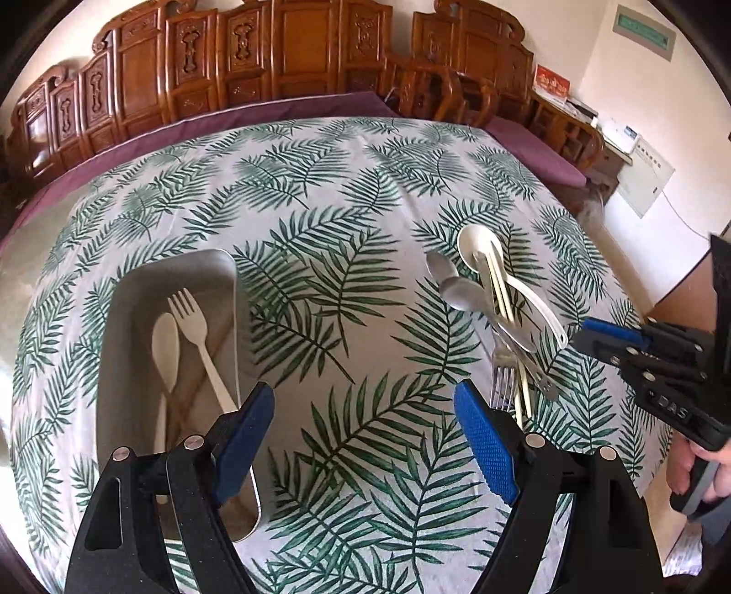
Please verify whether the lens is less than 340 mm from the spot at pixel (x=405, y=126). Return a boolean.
false

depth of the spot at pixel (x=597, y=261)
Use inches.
13.8 in or so.

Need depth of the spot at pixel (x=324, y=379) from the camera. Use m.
It's about 0.211 m away.

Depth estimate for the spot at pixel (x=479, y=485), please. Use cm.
About 17.6 cm.

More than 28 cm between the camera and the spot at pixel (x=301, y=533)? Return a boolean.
false

